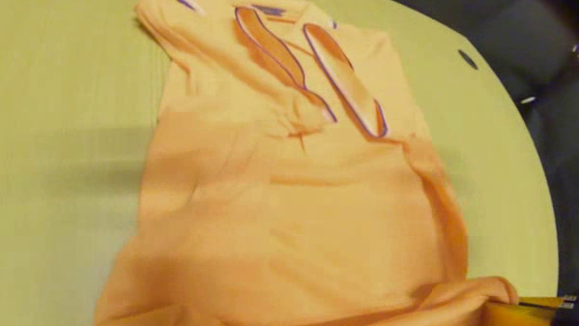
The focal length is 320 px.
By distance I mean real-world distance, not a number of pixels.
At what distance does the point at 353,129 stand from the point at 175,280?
227 mm

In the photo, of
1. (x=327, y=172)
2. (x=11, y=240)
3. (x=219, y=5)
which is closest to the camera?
(x=11, y=240)

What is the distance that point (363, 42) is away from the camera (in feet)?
1.364

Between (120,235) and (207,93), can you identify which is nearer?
(120,235)

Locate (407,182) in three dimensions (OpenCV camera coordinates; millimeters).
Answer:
(122, 16, 301)

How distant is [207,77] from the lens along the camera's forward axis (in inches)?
10.98

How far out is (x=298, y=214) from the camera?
238mm

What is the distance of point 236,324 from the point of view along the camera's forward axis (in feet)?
0.576

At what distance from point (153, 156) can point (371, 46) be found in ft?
1.171

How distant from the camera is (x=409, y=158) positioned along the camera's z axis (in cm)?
31.5

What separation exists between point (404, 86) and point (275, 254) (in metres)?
0.317

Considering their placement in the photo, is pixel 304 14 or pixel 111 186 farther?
pixel 304 14

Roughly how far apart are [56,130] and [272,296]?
233mm

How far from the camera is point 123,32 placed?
0.294m

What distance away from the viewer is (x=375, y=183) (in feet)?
0.931

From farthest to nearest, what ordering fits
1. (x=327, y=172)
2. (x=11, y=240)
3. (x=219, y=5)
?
(x=219, y=5) > (x=327, y=172) > (x=11, y=240)

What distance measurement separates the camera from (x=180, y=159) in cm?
22.2

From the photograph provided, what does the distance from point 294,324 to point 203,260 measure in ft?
0.277

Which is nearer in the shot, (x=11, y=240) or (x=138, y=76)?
(x=11, y=240)

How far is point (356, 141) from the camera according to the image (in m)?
0.299

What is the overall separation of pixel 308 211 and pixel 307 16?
0.322 m

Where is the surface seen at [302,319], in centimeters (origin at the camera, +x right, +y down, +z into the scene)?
(1.7, 12.2, 19.6)

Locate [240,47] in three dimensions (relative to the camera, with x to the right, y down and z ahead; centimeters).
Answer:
(-4.0, -13.8, 30.6)
